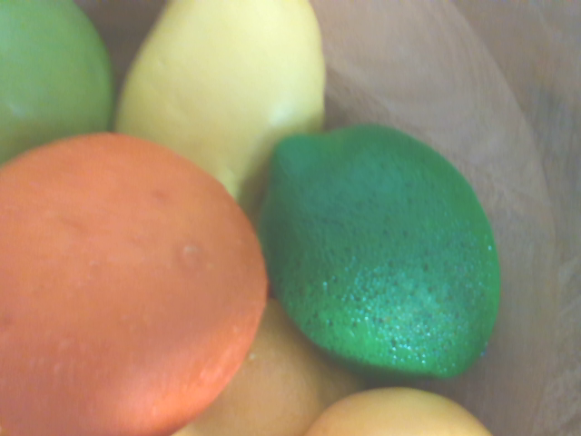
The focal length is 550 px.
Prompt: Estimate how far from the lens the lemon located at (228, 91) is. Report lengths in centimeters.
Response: 13.8 cm.

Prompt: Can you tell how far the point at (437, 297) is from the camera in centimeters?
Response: 13.1 cm.

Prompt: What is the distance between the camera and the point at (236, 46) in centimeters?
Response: 13.7 cm.

